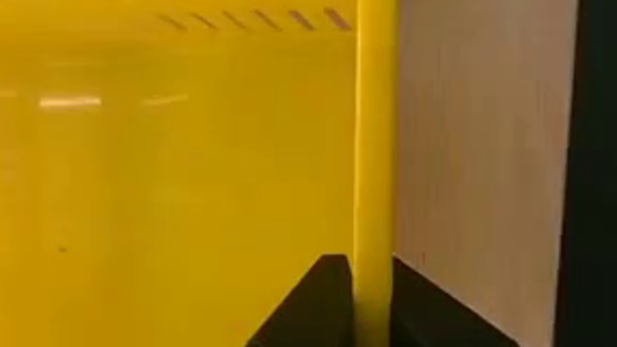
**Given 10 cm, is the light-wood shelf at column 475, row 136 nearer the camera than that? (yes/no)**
no

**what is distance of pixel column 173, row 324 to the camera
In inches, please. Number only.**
7.0

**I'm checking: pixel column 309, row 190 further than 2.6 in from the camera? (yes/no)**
yes

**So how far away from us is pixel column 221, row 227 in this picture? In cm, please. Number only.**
17.2

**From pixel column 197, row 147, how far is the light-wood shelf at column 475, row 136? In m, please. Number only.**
0.070

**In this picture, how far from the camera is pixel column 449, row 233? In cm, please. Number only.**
18.2

